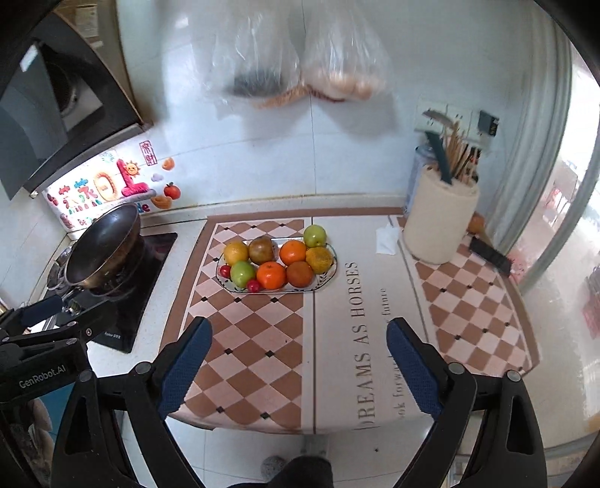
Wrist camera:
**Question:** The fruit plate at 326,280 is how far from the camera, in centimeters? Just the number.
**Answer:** 48.0

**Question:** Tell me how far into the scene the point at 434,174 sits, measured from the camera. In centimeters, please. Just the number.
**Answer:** 41.6

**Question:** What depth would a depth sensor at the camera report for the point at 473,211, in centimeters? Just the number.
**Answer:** 39.0

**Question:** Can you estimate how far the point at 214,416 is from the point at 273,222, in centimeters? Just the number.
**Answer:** 51.0

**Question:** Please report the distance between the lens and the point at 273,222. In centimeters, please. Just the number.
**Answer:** 65.1

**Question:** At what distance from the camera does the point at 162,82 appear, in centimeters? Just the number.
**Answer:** 37.4

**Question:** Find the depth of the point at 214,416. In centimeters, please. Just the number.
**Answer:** 31.8

